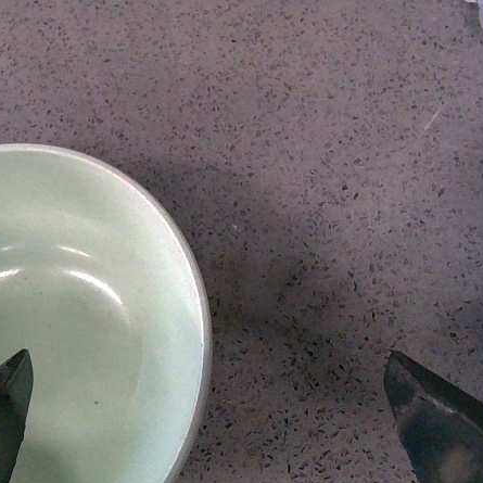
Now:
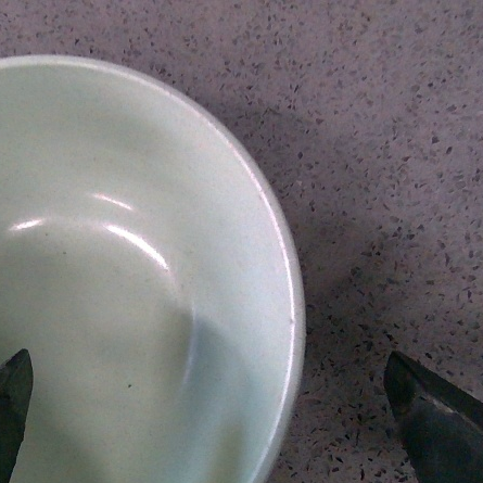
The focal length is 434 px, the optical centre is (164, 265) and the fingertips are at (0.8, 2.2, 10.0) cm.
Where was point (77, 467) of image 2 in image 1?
[52, 471]
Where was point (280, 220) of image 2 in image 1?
[193, 265]
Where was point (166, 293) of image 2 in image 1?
[124, 324]
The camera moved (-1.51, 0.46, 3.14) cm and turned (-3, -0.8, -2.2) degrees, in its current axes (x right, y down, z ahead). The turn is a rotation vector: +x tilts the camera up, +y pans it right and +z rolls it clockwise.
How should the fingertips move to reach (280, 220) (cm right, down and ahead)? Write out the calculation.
Same point in image 1: (193, 265)
Lens distortion: small
Without the rotation = (193, 265) rotated by (3, 0.8, 2.2) degrees = (200, 243)
Parallax in x = 200 - 280 = -80 px
Pixels from centre = 200 - 164 = 36 px
Depth = (focal length * move right - pixels from centre * move ahead) / parallax = (434 * (-1.51) - 36 * 3.14) / (-80) = (-655.34 - 113.04) / (-80) = -768.38 / (-80) = 9.6 cm
Right of the camera = (x - centre x) * depth / focal length = (280 - 164) * 9.6 / 434 = 2.6 cm
Down from the camera = (y - centre y) * depth / focal length = (220 - 265) * 9.6 / 434 = -1.0 cm
Offset = (right, down, depth) - fingertips = (2.6, -1.0, 9.6) - (0.8, 2.2, 10.0) = (1.8, -3.2, -0.4) cm
Between the fingers? no
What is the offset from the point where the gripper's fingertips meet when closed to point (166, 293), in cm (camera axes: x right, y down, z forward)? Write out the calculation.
Same point in image 1: (124, 324)
Lens distortion: small
Without the rotation = (124, 324) rotated by (3, 0.8, 2.2) degrees = (129, 299)
Parallax in x = 129 - 166 = -37 px
Pixels from centre = 129 - 164 = -35 px
Depth = (focal length * move right - pixels from centre * move ahead) / parallax = (434 * (-1.51) - (-35) * 3.14) / (-37) = (-655.34 - (-109.9)) / (-37) = -545.44 / (-37) = 14.7 cm
Right of the camera = (x - centre x) * depth / focal length = (166 - 164) * 14.7 / 434 = 0.1 cm
Down from the camera = (y - centre y) * depth / focal length = (293 - 265) * 14.7 / 434 = 0.9 cm
Offset = (right, down, depth) - fingertips = (0.1, 0.9, 14.7) - (0.8, 2.2, 10.0) = (-0.7, -1.3, 4.7) cm
Between the fingers? no
